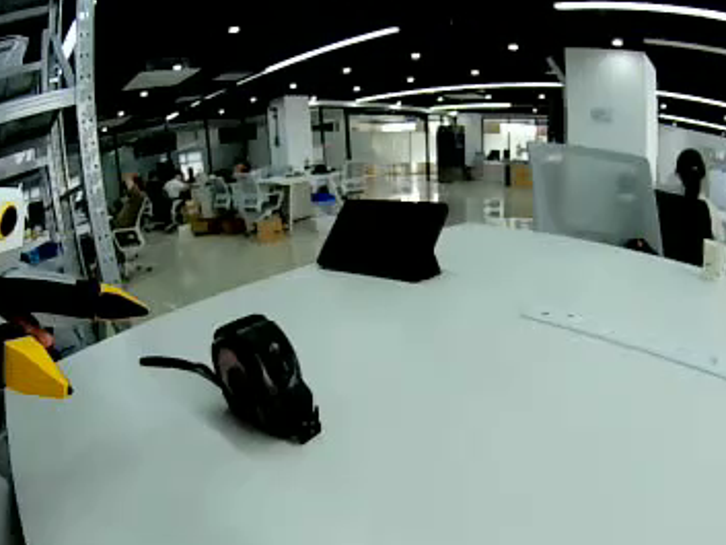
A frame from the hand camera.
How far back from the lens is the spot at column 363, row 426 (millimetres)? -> 348 mm
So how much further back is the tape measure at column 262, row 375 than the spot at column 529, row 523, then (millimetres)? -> 105 mm
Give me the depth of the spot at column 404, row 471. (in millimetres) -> 287 mm
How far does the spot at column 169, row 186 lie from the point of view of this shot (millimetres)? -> 5646 mm
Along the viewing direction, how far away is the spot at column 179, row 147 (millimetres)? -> 5788 mm
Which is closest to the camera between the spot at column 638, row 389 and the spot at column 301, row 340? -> The spot at column 638, row 389
